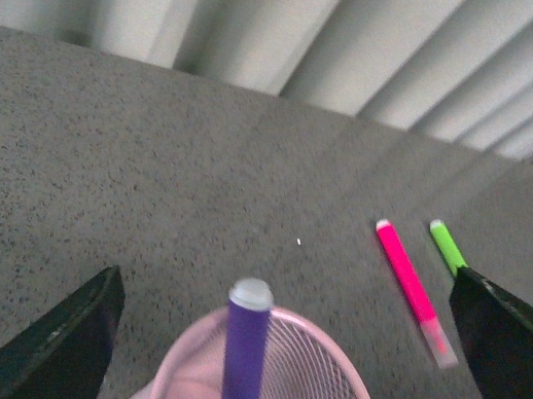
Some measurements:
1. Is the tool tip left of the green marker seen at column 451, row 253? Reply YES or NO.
YES
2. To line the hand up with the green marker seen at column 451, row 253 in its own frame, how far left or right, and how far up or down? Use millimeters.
Move 207mm right and 197mm down.
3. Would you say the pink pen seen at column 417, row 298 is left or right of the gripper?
Confirmed: right.
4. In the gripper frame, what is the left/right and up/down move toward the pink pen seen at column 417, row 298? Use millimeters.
You'd move 142mm right and 188mm down.
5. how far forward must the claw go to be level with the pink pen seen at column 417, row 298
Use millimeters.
Close to 190mm.
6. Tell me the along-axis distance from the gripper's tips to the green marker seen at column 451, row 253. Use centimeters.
The green marker seen at column 451, row 253 is 26.6cm ahead.
